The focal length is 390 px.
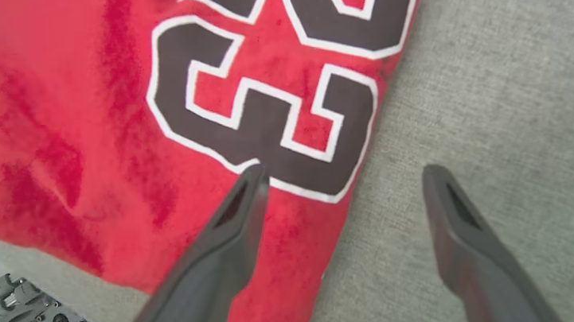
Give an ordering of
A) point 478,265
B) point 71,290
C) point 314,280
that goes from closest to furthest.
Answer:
point 478,265
point 314,280
point 71,290

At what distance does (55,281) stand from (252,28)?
182mm

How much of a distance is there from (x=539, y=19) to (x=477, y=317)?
0.105 metres

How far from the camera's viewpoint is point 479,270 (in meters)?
0.072

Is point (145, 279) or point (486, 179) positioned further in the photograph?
point (145, 279)

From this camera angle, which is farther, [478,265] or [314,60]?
[314,60]

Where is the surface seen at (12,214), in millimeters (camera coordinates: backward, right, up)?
(-164, -106, -21)

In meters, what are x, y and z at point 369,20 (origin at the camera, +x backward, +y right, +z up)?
(-0.123, 0.027, 0.046)

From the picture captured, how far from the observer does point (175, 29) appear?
0.428ft

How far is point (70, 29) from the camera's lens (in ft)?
0.476

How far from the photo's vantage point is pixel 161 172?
14.1 cm

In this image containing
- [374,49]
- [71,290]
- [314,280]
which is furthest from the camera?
[71,290]

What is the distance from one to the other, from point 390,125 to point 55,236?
0.137 metres

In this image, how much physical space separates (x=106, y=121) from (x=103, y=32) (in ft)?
0.099

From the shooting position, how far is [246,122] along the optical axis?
5.03 inches

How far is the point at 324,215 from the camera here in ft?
0.437

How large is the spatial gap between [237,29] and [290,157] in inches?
1.79

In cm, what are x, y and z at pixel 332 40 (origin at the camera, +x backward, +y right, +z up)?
(-12.4, 1.5, 3.9)

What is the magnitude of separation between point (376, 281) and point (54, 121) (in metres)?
0.137

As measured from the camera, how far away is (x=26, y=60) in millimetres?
157

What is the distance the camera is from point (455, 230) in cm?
8.0

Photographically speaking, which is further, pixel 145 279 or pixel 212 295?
pixel 145 279

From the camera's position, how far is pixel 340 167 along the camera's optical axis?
0.419 ft
